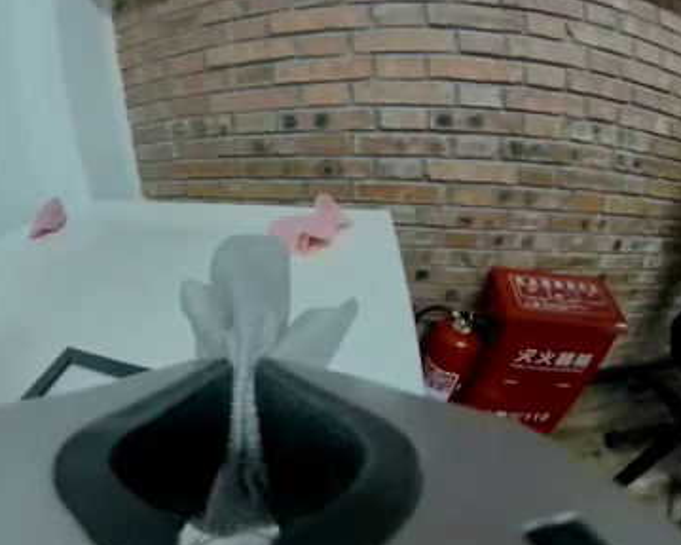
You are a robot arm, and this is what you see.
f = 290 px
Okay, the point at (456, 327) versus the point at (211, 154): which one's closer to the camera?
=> point at (211, 154)
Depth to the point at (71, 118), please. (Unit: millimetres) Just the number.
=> 429
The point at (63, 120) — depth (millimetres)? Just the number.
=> 424
